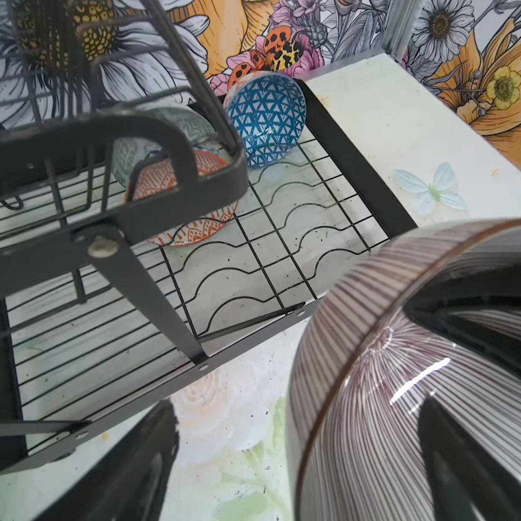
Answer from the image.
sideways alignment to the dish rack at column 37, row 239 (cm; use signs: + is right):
-7
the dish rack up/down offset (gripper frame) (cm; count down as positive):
-5
